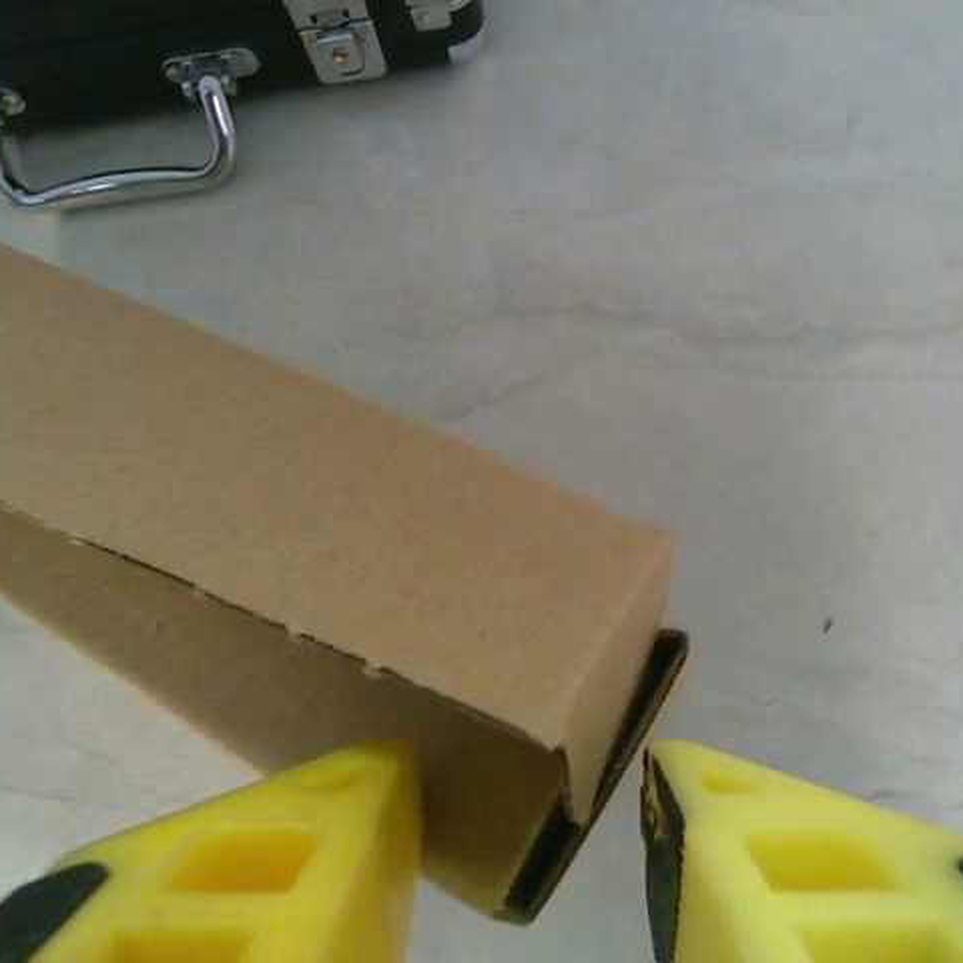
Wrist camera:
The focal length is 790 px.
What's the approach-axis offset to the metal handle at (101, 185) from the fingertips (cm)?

Roughly 25.7 centimeters.

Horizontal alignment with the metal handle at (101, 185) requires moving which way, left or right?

Left.

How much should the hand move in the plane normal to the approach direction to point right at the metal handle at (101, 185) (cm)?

Left by 16.5 centimeters, up by 4.2 centimeters.

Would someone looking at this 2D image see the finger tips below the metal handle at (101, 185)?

Yes.

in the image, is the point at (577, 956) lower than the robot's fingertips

Yes.

